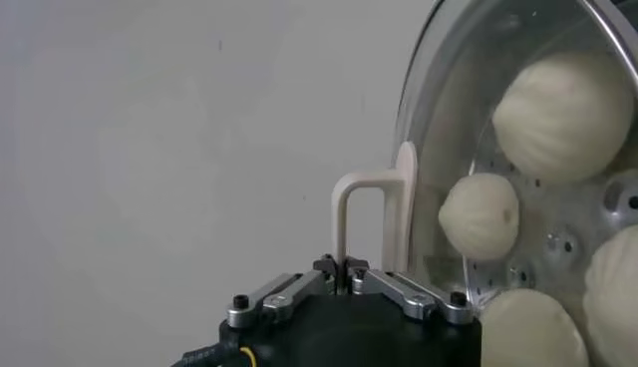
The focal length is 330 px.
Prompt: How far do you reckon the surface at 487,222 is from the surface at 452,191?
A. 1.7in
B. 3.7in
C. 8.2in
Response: A.

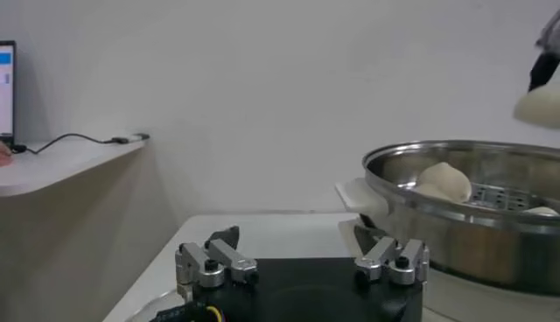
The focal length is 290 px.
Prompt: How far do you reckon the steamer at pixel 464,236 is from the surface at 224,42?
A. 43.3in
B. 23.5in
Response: B.

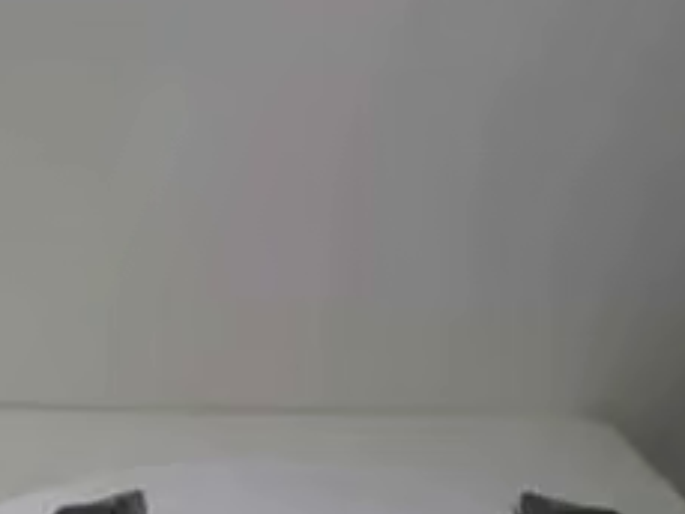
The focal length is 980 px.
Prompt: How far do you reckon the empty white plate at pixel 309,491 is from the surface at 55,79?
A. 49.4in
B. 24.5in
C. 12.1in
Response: C.

